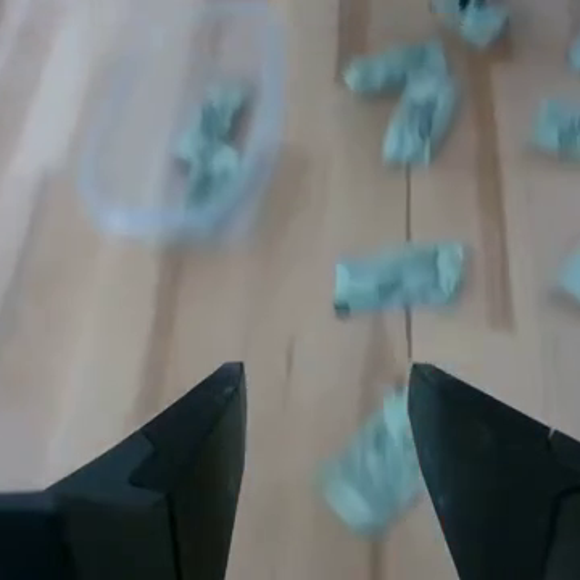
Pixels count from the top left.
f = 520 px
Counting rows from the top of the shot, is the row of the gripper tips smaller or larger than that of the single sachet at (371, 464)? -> smaller
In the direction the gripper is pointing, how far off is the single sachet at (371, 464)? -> 8.2 cm
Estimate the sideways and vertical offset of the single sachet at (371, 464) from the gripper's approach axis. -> right 2.7 cm; down 8.4 cm
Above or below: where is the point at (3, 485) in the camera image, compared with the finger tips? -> below
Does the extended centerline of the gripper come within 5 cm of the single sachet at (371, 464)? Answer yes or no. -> no
